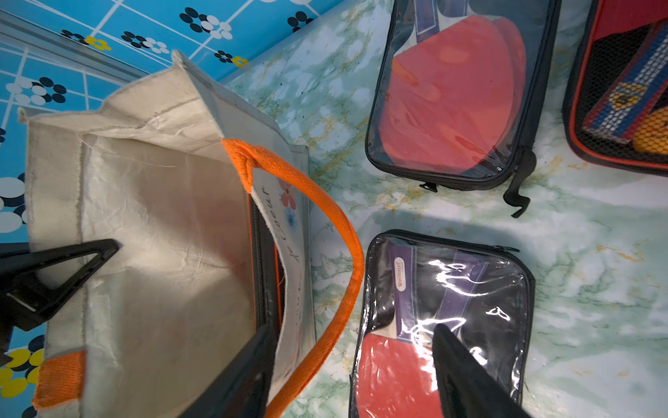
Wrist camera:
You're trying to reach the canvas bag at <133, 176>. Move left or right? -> The canvas bag at <133, 176>? left.
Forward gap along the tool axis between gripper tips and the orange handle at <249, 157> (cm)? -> About 9.0 cm.
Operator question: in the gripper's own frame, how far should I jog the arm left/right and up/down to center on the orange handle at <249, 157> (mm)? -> Move the gripper 65 mm to the left and 45 mm up.
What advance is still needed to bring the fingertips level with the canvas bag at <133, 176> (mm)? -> About 171 mm.
